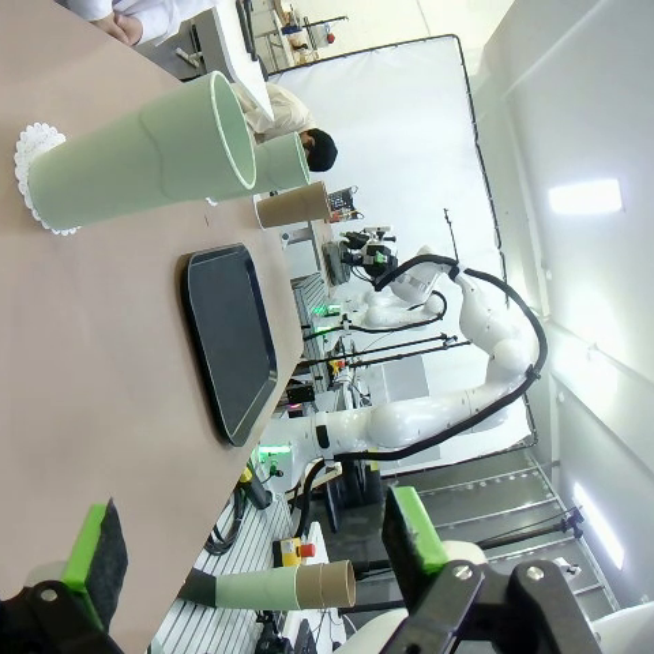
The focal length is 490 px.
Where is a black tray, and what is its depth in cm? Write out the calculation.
Location: (221, 296)
Edge pixels: (210, 251), (253, 424)
Apparent size = sqrt((253 - 210)^2 + (424 - 251)^2) = 178 px
Actual size ≈ 27.5 cm
Distance from the camera = focal length * actual size / apparent size = 490 * 27.5 / 178 = 75.7 cm
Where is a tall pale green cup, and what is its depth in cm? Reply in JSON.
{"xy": [181, 149], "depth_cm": 28.8}
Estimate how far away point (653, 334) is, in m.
2.394
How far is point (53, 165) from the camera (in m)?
0.321
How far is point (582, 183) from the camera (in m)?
2.837
